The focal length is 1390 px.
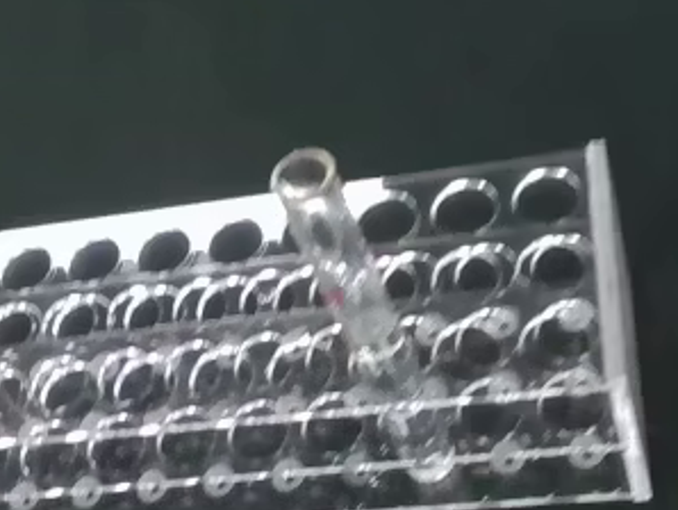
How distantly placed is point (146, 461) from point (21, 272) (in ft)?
0.241

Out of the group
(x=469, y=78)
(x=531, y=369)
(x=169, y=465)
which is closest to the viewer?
(x=531, y=369)

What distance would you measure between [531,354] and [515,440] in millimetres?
29

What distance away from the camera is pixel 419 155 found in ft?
1.689

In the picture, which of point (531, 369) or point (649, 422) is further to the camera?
point (649, 422)

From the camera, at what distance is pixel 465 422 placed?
0.404 metres

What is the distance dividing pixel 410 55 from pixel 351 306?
204 millimetres

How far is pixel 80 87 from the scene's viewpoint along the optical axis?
1.912ft

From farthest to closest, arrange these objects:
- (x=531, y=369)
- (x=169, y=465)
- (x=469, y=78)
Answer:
(x=469, y=78), (x=169, y=465), (x=531, y=369)

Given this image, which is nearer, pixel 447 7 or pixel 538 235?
pixel 538 235

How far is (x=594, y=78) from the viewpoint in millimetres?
515

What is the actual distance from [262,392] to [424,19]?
0.675 feet

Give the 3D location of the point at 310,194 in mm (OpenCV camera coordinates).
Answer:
(-7, -14, 324)

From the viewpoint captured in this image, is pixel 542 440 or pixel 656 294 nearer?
pixel 542 440

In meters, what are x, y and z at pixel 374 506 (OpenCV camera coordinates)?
(0.011, 0.079, 0.436)

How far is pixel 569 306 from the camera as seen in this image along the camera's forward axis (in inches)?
15.23

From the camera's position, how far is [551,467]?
428mm

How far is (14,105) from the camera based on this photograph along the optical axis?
0.587 m

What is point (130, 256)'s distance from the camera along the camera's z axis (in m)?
0.433

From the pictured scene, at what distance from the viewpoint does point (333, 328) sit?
15.84 inches

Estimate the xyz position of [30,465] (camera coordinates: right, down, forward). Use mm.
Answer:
(-98, 67, 437)

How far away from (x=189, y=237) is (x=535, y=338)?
113 millimetres

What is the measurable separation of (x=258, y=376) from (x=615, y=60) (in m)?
0.196
